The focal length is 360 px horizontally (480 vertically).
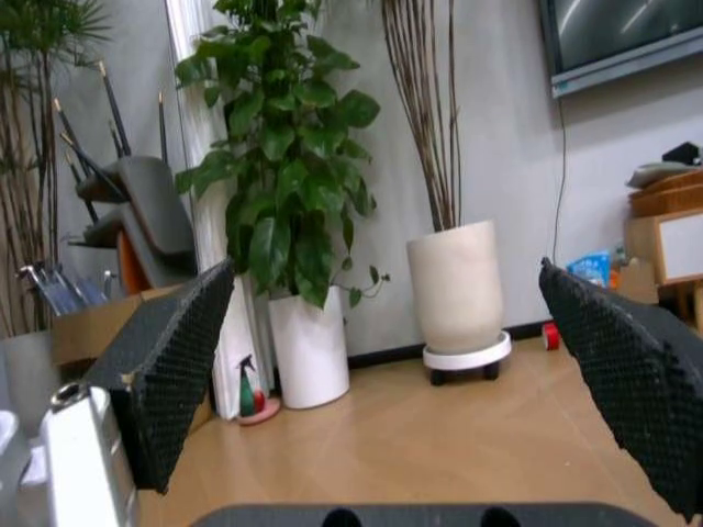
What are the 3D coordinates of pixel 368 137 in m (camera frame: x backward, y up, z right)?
(-2.120, 0.577, 0.118)

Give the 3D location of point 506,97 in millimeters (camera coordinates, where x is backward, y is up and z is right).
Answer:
(-1905, 685, 850)

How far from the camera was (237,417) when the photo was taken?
1713 mm

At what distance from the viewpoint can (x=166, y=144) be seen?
2.366 m

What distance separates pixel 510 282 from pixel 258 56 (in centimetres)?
153.7

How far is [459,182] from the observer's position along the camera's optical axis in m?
1.783

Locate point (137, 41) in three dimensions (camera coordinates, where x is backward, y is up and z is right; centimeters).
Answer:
(-242.1, 116.3, -144.6)

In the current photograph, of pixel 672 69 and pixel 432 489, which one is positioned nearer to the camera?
pixel 432 489

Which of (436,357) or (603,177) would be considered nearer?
(436,357)

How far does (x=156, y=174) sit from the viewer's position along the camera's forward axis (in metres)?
2.079

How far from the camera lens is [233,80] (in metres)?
1.806

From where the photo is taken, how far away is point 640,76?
1.750 metres

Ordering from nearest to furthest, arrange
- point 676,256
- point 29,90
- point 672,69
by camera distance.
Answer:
point 676,256, point 672,69, point 29,90

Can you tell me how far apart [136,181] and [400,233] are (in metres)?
1.490

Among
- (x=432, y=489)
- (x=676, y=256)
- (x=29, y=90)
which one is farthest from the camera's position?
(x=29, y=90)

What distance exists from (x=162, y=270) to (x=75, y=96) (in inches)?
57.30

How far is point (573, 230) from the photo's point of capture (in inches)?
72.50

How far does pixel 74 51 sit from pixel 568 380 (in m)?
3.384

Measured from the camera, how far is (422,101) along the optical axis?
5.442 feet

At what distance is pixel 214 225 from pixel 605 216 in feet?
6.544

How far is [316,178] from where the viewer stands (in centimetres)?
159.0

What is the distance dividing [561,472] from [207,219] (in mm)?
1660

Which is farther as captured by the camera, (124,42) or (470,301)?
(124,42)
